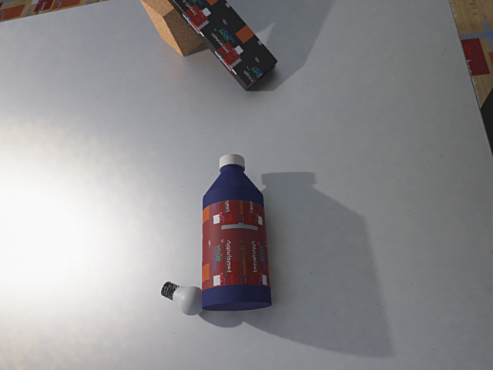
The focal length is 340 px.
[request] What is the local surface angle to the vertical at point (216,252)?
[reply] Approximately 72 deg
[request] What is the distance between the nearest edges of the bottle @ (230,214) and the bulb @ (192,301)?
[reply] Approximately 0.8 centimeters
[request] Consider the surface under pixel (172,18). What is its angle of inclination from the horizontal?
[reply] Approximately 90 deg
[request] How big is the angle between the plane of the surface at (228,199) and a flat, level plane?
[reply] Approximately 7 deg
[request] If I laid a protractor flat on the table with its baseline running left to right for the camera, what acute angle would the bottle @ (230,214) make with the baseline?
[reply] Approximately 87 deg
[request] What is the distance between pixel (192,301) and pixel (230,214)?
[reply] Approximately 10.0 centimeters
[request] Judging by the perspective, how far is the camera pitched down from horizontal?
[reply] Approximately 61 deg
